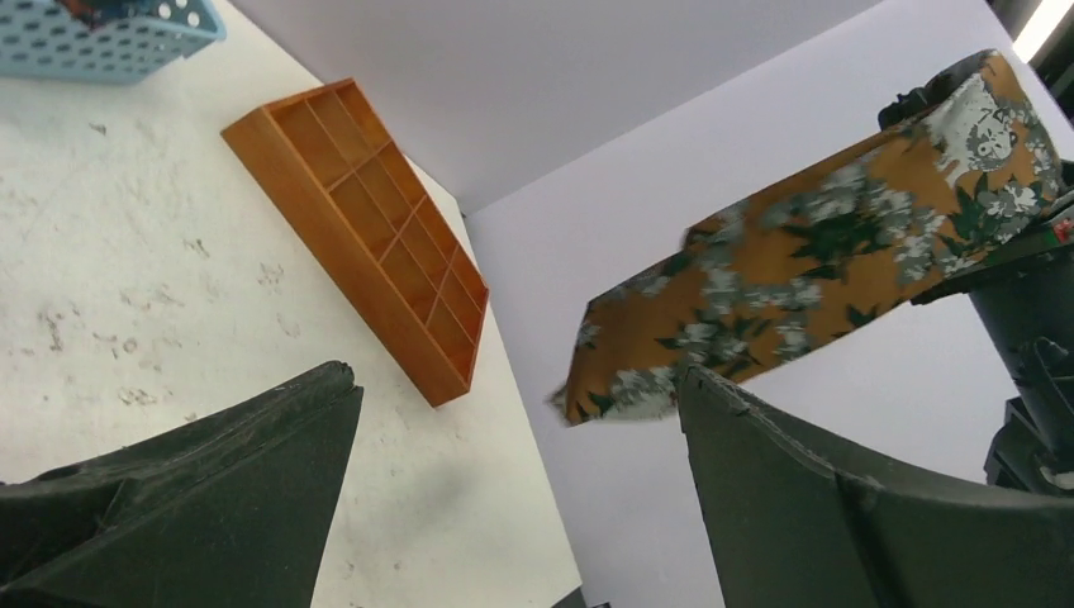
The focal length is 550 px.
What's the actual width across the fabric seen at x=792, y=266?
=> ~3 inches
